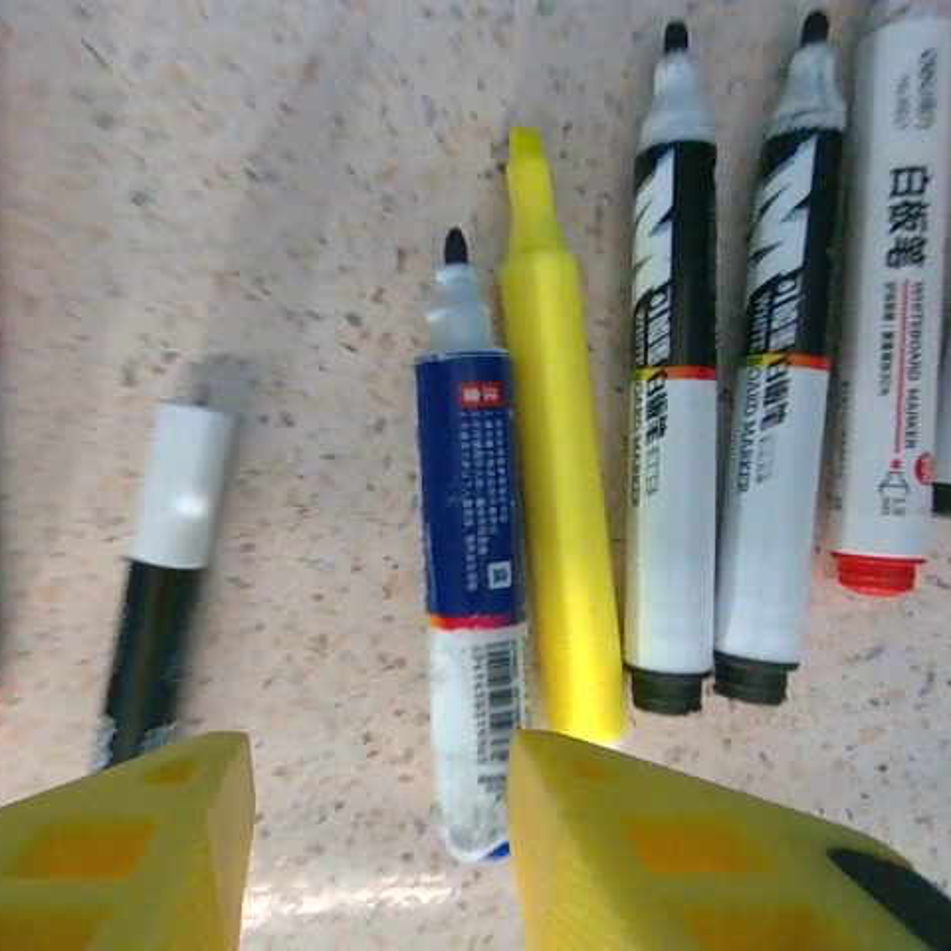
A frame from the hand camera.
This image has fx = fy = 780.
Numbering the items starting from the image's right edge, which gets number 1, the red-ended whiteboard marker seen at 892,298 or the white-capped black pen seen at 159,595?
Answer: the red-ended whiteboard marker
If the white-capped black pen seen at 159,595 got shoved toward the red-ended whiteboard marker seen at 892,298, would it move to the right from the camera's view?
Answer: yes
